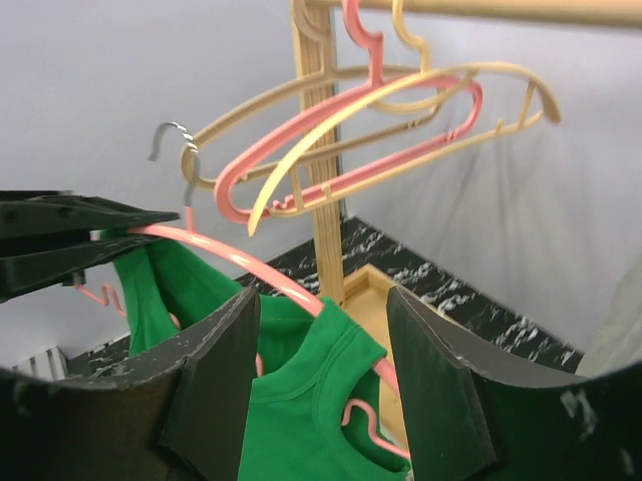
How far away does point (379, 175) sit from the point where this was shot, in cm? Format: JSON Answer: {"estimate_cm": 45.6}
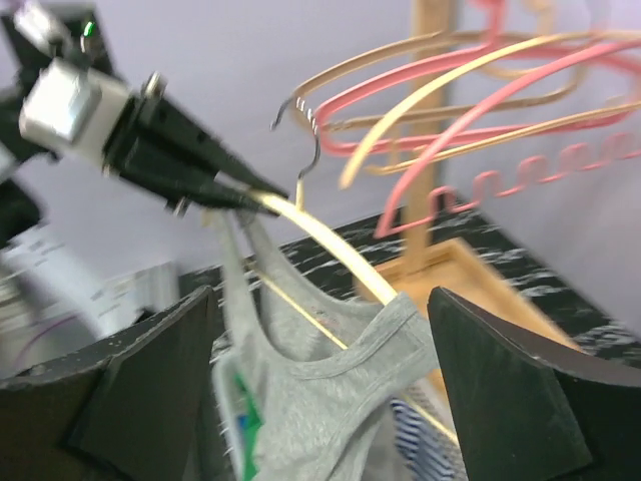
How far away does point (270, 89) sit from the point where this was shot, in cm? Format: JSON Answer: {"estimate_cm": 79.8}
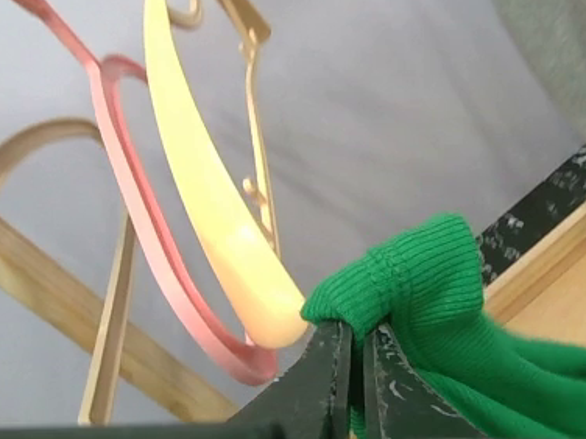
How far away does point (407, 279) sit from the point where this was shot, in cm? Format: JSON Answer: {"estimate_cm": 13.7}
